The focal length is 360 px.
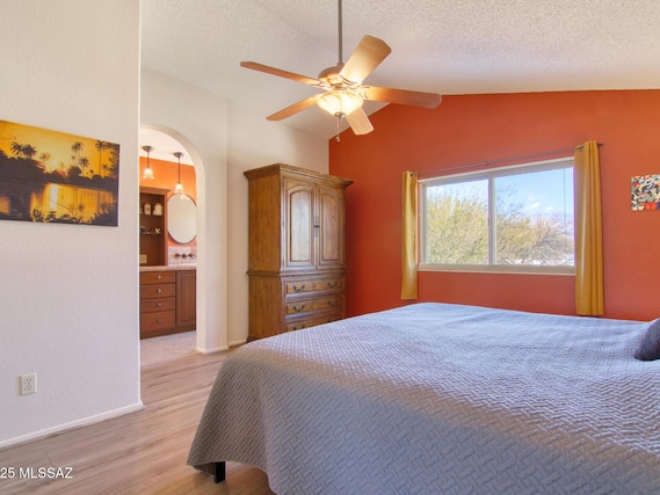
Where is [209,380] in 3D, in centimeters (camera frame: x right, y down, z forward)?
(-98, 108, 296)

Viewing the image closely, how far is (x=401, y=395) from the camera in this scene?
3.44 feet

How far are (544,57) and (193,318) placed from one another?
470 cm

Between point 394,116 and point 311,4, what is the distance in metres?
1.97

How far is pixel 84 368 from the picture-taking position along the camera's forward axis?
2255 mm

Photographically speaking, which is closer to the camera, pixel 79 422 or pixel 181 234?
pixel 79 422

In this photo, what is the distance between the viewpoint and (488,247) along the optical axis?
3.73 meters

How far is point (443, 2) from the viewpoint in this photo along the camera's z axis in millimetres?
2201

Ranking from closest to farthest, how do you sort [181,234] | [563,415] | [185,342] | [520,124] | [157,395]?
[563,415], [157,395], [520,124], [185,342], [181,234]

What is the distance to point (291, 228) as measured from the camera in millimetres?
3903

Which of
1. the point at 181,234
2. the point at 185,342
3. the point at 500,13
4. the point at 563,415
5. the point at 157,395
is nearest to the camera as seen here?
the point at 563,415

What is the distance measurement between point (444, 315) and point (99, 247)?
7.27ft

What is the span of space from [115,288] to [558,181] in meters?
3.80

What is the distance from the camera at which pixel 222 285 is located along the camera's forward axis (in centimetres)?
391

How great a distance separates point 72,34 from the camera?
7.28ft

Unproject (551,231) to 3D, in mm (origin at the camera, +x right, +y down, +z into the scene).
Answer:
(2130, -156, 3370)

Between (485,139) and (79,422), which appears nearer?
(79,422)

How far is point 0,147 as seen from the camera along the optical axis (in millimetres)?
1987

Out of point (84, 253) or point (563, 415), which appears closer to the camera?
point (563, 415)

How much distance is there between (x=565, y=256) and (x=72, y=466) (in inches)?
154

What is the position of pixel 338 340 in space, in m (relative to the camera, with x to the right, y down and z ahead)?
(0.04, 0.42, 1.62)

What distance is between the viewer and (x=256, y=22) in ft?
9.64

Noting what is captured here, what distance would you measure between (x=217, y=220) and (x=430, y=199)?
2442 mm
